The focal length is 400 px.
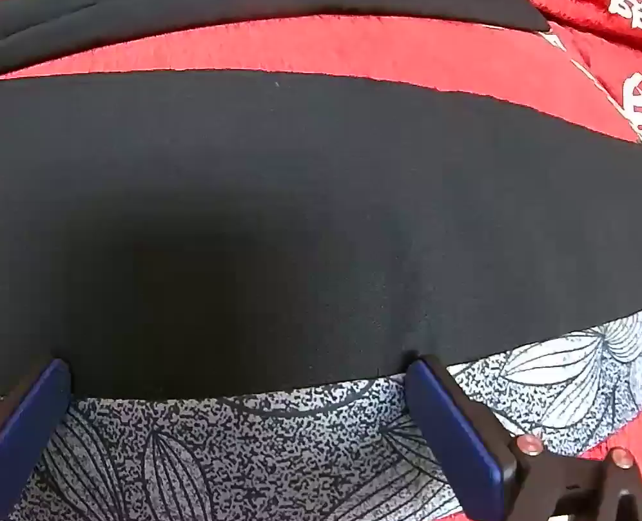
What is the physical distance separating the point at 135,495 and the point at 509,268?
154 millimetres

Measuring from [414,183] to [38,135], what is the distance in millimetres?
153

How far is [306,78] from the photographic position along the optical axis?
0.164 meters

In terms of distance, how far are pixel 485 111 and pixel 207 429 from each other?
0.634 ft

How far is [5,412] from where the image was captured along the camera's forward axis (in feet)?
0.215

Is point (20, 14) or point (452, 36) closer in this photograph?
point (20, 14)

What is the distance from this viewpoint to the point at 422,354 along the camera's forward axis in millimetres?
127

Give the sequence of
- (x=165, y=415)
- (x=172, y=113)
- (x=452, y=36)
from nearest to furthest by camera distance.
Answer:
(x=165, y=415) → (x=172, y=113) → (x=452, y=36)

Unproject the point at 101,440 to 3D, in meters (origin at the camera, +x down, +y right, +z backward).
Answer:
(0.054, -0.061, -0.094)

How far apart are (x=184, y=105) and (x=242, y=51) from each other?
0.057 metres

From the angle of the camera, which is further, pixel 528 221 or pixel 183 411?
pixel 528 221

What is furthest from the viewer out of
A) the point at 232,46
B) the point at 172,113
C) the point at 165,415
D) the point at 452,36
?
the point at 452,36

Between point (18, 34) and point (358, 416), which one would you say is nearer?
point (358, 416)

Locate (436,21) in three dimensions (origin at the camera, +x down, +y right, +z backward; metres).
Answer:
(-0.173, 0.094, -0.249)

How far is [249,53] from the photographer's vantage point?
0.176 metres

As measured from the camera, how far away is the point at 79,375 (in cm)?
9.9

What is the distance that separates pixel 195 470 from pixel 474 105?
20.2 cm

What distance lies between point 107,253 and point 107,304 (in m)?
0.018

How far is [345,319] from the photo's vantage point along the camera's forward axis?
0.125 metres

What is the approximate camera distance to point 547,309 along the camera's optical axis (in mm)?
146

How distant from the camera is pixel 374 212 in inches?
5.61

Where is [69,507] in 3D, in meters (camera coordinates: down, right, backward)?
(0.076, -0.070, -0.084)

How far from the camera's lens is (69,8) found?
16.1cm
